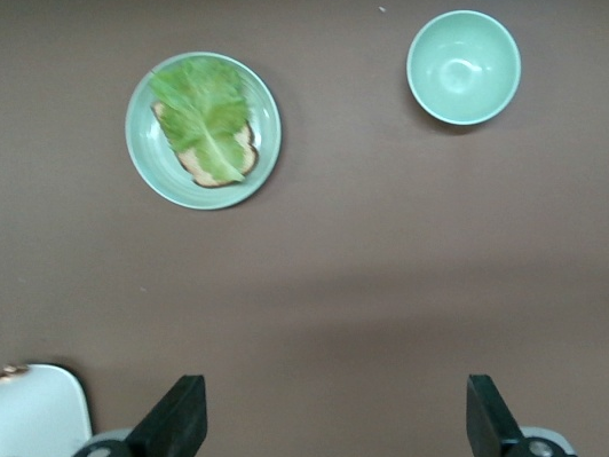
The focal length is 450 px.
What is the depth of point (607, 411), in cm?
60.8
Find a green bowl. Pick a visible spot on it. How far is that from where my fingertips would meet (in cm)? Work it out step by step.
Where the fingertips would meet: at (337, 384), depth ≈ 16.4 cm
Green bowl: at (465, 63), depth ≈ 56.4 cm
Forward = object depth − fingertip depth = 56.4 − 16.4 = 40.0 cm
Right of the fingertips ≈ 13.8 cm
Down from the fingertips ≈ -25.7 cm
Straight-line distance = √(forward² + right² + down²) = √(40.0² + 13.8² + (-25.7)²) = 49.5 cm
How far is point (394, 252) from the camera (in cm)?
59.8
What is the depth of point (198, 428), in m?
0.144
